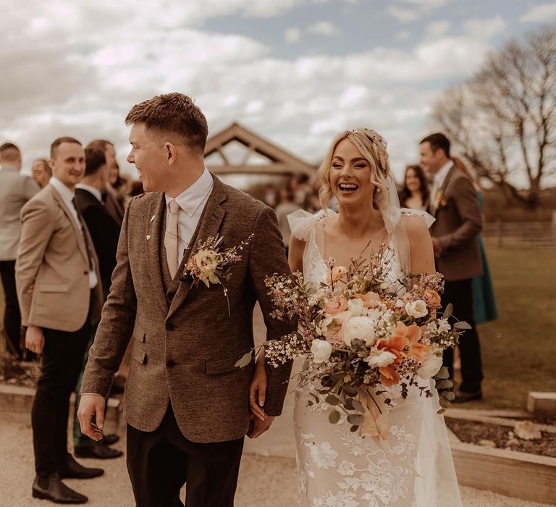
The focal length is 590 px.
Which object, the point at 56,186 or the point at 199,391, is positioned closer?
the point at 199,391

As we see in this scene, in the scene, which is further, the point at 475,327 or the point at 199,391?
the point at 475,327

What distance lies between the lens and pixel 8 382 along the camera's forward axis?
18.7 ft

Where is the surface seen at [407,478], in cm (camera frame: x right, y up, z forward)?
(62, -107, 279)

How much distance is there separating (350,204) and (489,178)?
1405 inches

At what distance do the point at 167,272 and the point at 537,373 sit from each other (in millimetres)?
5643

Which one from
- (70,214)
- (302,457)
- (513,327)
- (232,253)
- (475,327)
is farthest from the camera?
(513,327)

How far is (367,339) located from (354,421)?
308 mm

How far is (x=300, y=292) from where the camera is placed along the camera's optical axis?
234 centimetres

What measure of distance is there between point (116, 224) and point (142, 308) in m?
2.70

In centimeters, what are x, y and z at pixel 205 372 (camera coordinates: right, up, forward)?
(-29, -48, 237)

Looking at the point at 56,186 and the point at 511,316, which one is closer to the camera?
the point at 56,186

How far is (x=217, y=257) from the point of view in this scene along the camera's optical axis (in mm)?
2197

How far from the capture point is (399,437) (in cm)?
279

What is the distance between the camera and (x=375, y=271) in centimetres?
244

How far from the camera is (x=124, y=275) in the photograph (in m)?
2.58

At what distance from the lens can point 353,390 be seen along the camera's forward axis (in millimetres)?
2182

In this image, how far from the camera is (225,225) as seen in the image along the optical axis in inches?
93.5

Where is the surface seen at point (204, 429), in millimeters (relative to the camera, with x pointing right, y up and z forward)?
(-293, -703, 2350)

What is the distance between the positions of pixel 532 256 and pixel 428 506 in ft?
80.1

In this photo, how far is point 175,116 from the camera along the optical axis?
235cm

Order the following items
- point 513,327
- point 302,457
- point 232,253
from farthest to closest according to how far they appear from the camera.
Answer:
point 513,327
point 302,457
point 232,253

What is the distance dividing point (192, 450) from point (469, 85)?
124 feet
